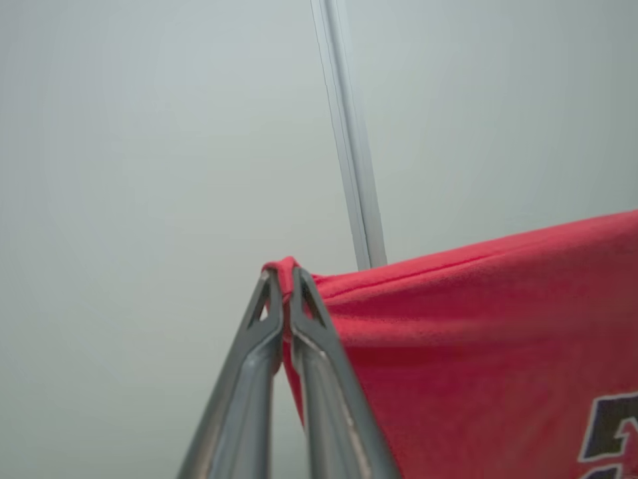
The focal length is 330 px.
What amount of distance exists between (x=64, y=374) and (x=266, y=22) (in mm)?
739

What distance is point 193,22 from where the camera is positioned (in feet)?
1.872

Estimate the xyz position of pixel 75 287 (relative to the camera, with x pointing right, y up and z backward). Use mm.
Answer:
(-424, -82, -522)

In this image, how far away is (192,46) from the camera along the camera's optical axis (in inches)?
22.55

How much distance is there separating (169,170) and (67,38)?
272mm

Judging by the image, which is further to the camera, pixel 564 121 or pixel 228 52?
pixel 564 121

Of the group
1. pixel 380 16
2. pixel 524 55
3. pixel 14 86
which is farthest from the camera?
pixel 524 55

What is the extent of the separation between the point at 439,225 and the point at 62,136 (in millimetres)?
755

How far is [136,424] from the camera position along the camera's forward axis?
1.809ft

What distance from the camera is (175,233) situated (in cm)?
57.4

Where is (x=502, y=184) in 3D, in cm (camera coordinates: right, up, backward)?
(41.9, 12.5, -78.1)

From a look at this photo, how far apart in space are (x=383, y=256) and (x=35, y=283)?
2.159 feet

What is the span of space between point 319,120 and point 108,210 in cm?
42.6

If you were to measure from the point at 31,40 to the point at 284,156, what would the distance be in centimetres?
46.6

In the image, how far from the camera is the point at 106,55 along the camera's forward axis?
531 millimetres

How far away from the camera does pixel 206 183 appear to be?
58.9cm

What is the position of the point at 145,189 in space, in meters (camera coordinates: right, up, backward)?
(-0.310, 0.090, -0.557)

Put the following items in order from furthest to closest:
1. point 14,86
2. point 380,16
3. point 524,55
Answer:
point 524,55, point 380,16, point 14,86

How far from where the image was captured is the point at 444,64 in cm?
71.7

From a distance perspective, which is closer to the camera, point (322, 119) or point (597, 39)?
point (322, 119)

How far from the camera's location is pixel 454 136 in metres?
0.738

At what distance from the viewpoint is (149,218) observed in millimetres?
560

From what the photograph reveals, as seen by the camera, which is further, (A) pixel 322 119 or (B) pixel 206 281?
(A) pixel 322 119
